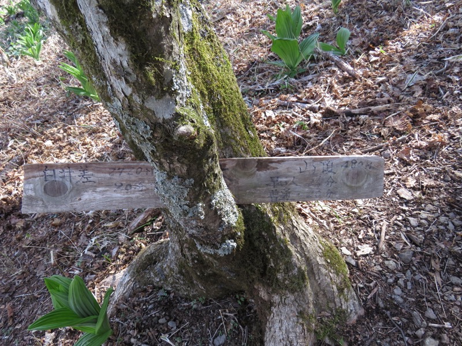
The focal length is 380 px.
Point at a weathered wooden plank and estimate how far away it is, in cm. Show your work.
Position in the image: (235, 173)
Edge pixels: (25, 187), (383, 176)
Span in the image = sqrt((383 - 25)**2 + (187 - 176)**2) = 358 px
True span ~ 76.9 cm
Depth = focal length * true span / span in the image = 380 * 76.9 / 358 = 81.6 cm
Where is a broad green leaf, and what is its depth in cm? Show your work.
Position in the image: (59, 320)
Edge pixels: (28, 327), (96, 316)
Span in the image = sqrt((96 - 28)**2 + (327 - 316)**2) = 69 px
True span ~ 17.0 cm
Depth = focal length * true span / span in the image = 380 * 17.0 / 69 = 93.6 cm
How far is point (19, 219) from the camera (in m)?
1.58
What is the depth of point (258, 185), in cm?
81.8
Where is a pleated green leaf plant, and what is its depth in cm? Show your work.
Position in the image: (290, 41)
Edge pixels: (286, 6), (296, 74)
Span in the image = sqrt((296 - 286)**2 + (74 - 6)**2) = 69 px
True span ~ 31.7 cm
Depth = focal length * true span / span in the image = 380 * 31.7 / 69 = 174.6 cm
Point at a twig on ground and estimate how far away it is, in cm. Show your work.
Position in the image: (360, 110)
Edge pixels: (323, 115), (402, 104)
Span in the image = sqrt((402 - 323)**2 + (115 - 104)**2) = 80 px
True span ~ 32.6 cm
Depth = focal length * true span / span in the image = 380 * 32.6 / 80 = 154.8 cm
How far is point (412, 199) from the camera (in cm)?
120.5
